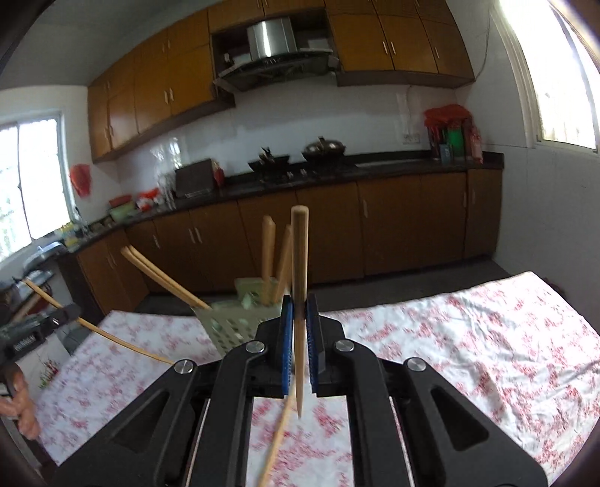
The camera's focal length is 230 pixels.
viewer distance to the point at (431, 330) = 0.3 metres
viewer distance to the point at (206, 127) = 1.7 metres
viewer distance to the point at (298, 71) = 1.4 metres
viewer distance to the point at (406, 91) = 1.5 metres
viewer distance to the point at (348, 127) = 1.7 metres
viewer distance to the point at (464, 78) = 1.1 metres
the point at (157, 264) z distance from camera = 1.7 metres
